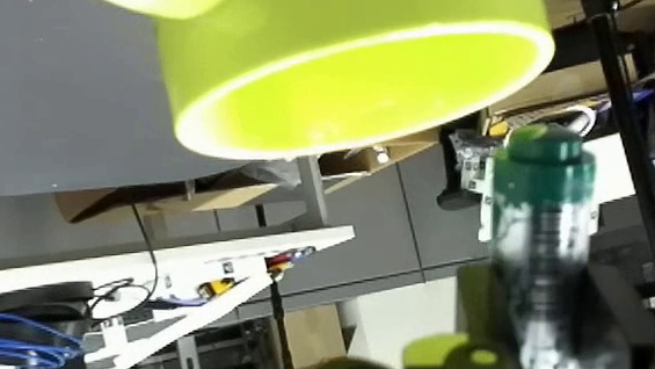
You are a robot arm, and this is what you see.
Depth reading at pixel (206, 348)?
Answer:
302.0 centimetres
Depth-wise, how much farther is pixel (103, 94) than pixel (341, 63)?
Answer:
24.1 centimetres
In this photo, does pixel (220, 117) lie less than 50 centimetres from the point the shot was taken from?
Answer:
yes
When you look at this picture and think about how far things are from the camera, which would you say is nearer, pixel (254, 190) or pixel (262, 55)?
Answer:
pixel (262, 55)
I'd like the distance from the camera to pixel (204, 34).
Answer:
16.0 centimetres
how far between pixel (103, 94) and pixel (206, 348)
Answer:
266.9 centimetres
